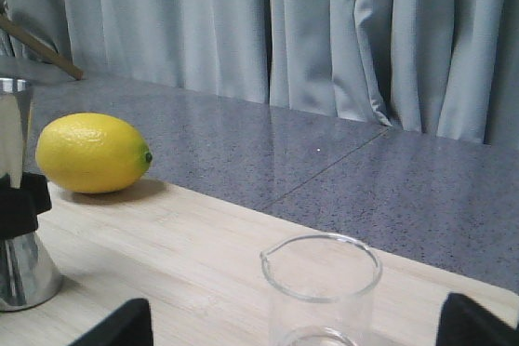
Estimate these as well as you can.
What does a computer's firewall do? A firewall monitors network traffic and blocks connections that are not allowed.
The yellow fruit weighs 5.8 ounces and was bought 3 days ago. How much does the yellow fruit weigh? The yellow fruit weighs 5.8 ounces.
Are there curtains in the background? Yes, there are pale curtains hanging in the background.
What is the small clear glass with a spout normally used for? Measuring or pouring liquids
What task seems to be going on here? It looks like a drink is being prepared or a liquid is about to be poured.
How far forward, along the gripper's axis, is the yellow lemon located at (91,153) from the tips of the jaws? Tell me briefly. That'd be 231 millimetres.
